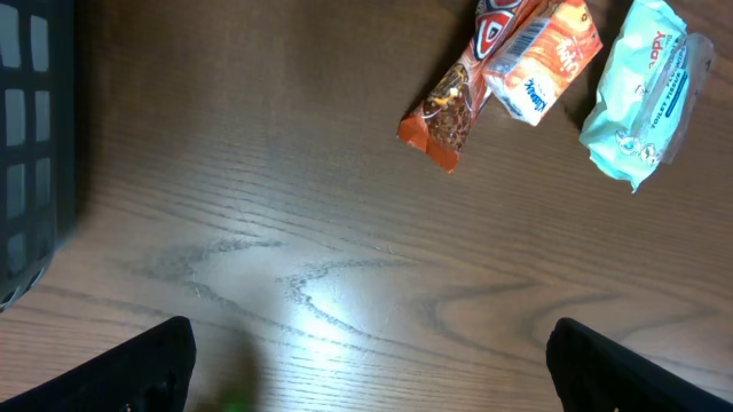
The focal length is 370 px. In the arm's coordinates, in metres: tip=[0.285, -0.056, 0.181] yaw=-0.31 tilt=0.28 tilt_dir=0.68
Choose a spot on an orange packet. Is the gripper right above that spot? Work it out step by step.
Orange packet: at (436, 126)
Where the gripper would land: (327, 196)
Gap right in the picture ≈ 0.072 m
Gap up in the picture ≈ 0.053 m
Picture right, in the arm's axes = (cos(yaw), sin(yaw)) = (cos(-0.31), sin(-0.31)) = (0.952, -0.305)
Picture up, in the arm's axes = (-sin(yaw), cos(yaw)) = (0.305, 0.952)
Move = gap right · picture right + gap up · picture up = 0.072 · (0.952, -0.305) + 0.053 · (0.305, 0.952) = (0.085, 0.028) m
Goal = tip + move = (0.285, -0.056) + (0.085, 0.028) = (0.370, -0.028) m
Distance to move = √(0.085² + 0.028²) = 0.089 m
Lined up (within 0.02 m)? 0.089 ≥ 0.02, so no
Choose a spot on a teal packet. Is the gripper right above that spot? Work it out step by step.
Teal packet: at (660, 61)
Where the gripper would land: (327, 196)
Gap right in the picture ≈ 0.226 m
Gap up in the picture ≈ 0.098 m
Picture right, in the arm's axes = (cos(yaw), sin(yaw)) = (cos(-0.31), sin(-0.31)) = (0.952, -0.305)
Picture up, in the arm's axes = (-sin(yaw), cos(yaw)) = (0.305, 0.952)
Move = gap right · picture right + gap up · picture up = 0.226 · (0.952, -0.305) + 0.098 · (0.305, 0.952) = (0.245, 0.024) m
Goal = tip + move = (0.285, -0.056) + (0.245, 0.024) = (0.530, -0.032) m
Distance to move = √(0.245² + 0.024²) = 0.246 m
Lined up (within 0.02 m)? 0.246 ≥ 0.02, so no
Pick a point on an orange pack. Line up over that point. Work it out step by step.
Orange pack: at (545, 55)
Where the gripper would land: (327, 196)
Gap right in the picture ≈ 0.136 m
Gap up in the picture ≈ 0.097 m
Picture right, in the arm's axes = (cos(yaw), sin(yaw)) = (cos(-0.31), sin(-0.31)) = (0.952, -0.305)
Picture up, in the arm's axes = (-sin(yaw), cos(yaw)) = (0.305, 0.952)
Move = gap right · picture right + gap up · picture up = 0.136 · (0.952, -0.305) + 0.097 · (0.305, 0.952) = (0.159, 0.051) m
Goal = tip + move = (0.285, -0.056) + (0.159, 0.051) = (0.444, -0.005) m
Distance to move = √(0.159² + 0.051²) = 0.167 m
Already lined up (within 0.02 m)? 0.167 ≥ 0.02, so no
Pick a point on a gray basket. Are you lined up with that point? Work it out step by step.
Gray basket: at (37, 21)
Where the gripper would land: (327, 196)
Gap right in the picture ≈ -0.151 m
Gap up in the picture ≈ 0.105 m
Picture right, in the arm's axes = (cos(yaw), sin(yaw)) = (cos(-0.31), sin(-0.31)) = (0.952, -0.305)
Picture up, in the arm's axes = (-sin(yaw), cos(yaw)) = (0.305, 0.952)
Move = gap right · picture right + gap up · picture up = -0.151 · (0.952, -0.305) + 0.105 · (0.305, 0.952) = (-0.112, 0.146) m
Goal = tip + move = (0.285, -0.056) + (-0.112, 0.146) = (0.173, 0.090) m
Distance to move = √((-0.112)² + 0.146²) = 0.184 m
Lined up (within 0.02 m)? 0.184 ≥ 0.02, so no
